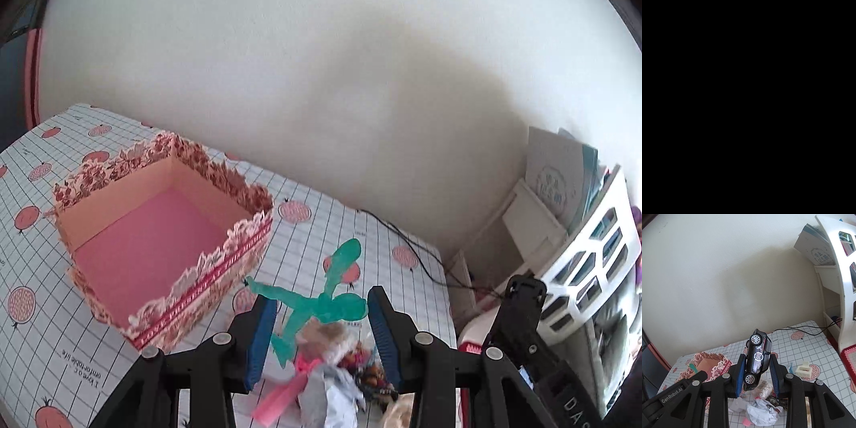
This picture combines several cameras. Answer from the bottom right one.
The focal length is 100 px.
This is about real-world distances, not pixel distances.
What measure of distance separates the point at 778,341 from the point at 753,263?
0.416 metres

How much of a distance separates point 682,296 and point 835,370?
36.87 inches

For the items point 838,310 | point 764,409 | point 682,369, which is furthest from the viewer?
point 682,369

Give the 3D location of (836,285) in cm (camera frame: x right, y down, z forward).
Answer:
(33.2, -15.1, 26.6)

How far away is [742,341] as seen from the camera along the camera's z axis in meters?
0.609

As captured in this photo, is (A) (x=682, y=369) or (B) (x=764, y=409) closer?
(B) (x=764, y=409)

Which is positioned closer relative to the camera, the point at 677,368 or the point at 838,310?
the point at 838,310

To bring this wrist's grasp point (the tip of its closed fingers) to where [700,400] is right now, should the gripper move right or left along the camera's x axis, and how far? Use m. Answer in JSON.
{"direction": "left", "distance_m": 0.047}

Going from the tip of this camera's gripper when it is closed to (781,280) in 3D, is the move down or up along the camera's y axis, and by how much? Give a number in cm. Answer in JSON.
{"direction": "up", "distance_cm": 25.8}

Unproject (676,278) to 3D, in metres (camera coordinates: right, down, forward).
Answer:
(-0.535, -0.328, 0.558)

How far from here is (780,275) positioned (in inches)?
18.26

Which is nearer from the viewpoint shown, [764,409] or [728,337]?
[764,409]

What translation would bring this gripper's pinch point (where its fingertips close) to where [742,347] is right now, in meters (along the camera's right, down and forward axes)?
(-0.049, 0.101, 0.441)

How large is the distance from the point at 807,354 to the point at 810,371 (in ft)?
0.320

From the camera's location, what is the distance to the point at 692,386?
57 mm

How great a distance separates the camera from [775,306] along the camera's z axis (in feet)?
1.785

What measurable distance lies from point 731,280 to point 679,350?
39.07 inches

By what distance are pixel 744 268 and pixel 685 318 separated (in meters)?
0.588

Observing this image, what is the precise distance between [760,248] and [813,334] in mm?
497

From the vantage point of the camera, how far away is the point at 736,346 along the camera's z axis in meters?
0.599

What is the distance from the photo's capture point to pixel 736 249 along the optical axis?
0.437 metres

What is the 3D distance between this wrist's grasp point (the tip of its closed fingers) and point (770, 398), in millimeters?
204

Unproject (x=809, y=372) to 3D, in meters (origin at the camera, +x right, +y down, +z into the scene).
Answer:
(0.181, 0.152, 0.235)

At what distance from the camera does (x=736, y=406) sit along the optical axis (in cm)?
23.3

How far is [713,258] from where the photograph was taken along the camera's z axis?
473mm

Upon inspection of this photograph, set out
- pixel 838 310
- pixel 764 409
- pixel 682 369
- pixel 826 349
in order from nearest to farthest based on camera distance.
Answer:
pixel 764 409 → pixel 826 349 → pixel 838 310 → pixel 682 369

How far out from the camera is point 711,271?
0.511 metres
